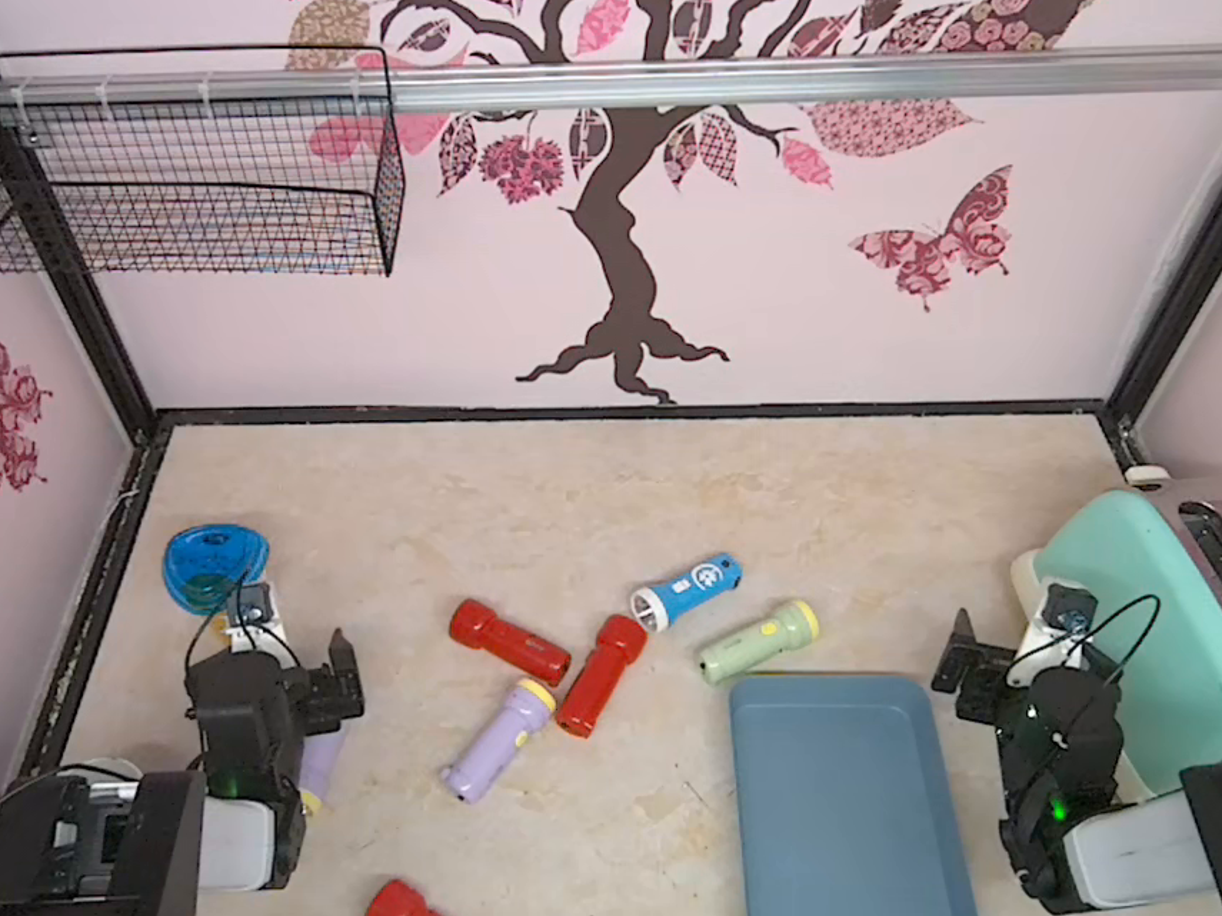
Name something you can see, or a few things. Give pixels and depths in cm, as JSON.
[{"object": "purple yellow flashlight", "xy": [530, 703], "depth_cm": 95.2}, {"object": "black wire basket", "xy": [192, 162], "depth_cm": 96.2}]
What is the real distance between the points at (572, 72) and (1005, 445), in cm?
65.9
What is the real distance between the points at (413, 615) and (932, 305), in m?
0.683
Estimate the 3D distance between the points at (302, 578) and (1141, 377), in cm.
98.6
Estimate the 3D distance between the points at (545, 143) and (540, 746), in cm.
58.8
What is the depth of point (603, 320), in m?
1.195
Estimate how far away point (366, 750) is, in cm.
95.5
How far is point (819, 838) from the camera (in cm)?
89.3
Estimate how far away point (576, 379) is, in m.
1.248
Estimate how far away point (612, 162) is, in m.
1.047
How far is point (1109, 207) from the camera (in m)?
1.106
